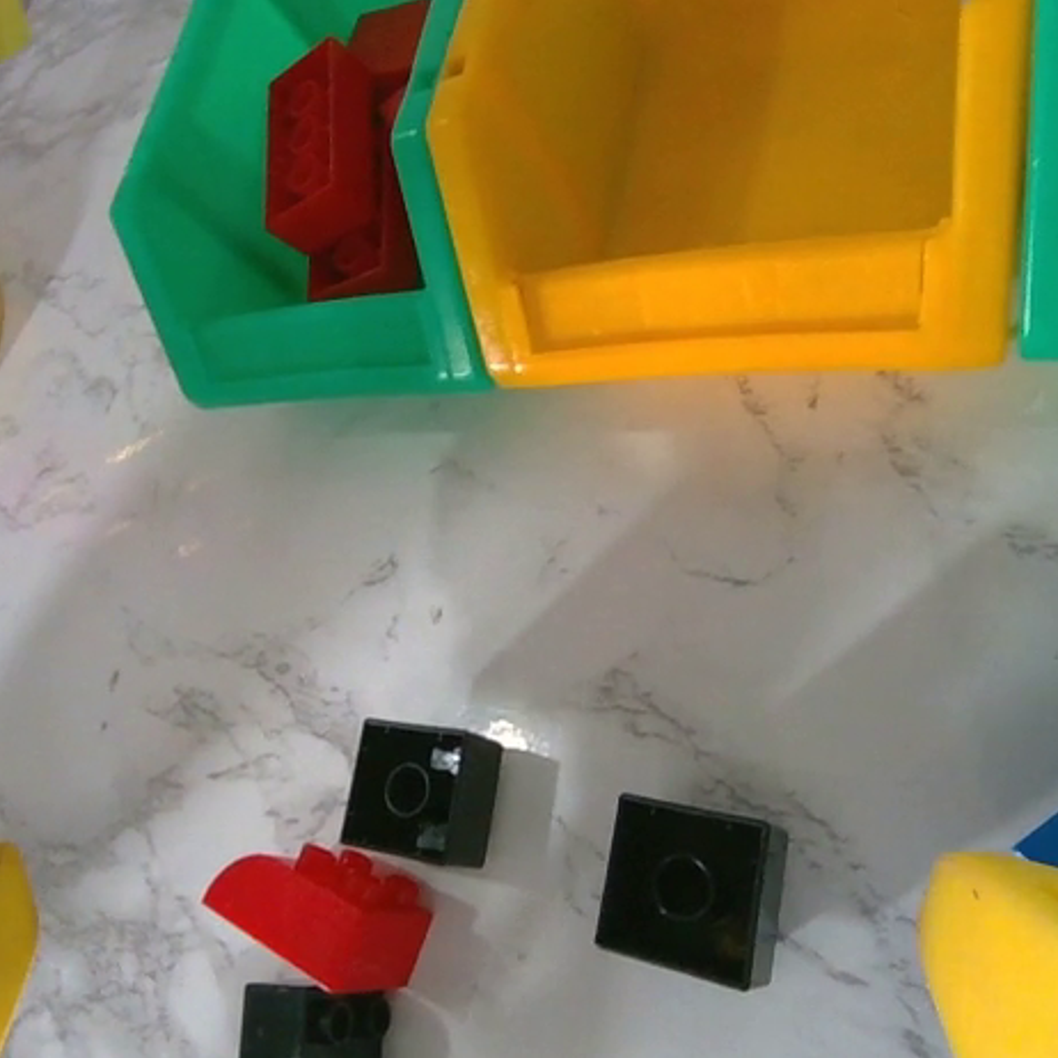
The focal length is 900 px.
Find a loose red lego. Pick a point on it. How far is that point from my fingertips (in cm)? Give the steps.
Where the fingertips would meet: pixel (477, 895), depth ≈ 9.3 cm
Loose red lego: pixel (324, 914), depth ≈ 20.9 cm
Ahead = object depth - fingertip depth = 20.9 - 9.3 = 11.6 cm
Right of the fingertips ≈ -3.5 cm
Down from the fingertips ≈ 4.9 cm
Straight-line distance = √(ahead² + right² + down²) = √(11.6² + (-3.5)² + 4.9²) = 13.1 cm
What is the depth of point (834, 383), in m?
0.224
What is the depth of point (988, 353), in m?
0.178
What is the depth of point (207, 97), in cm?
29.5
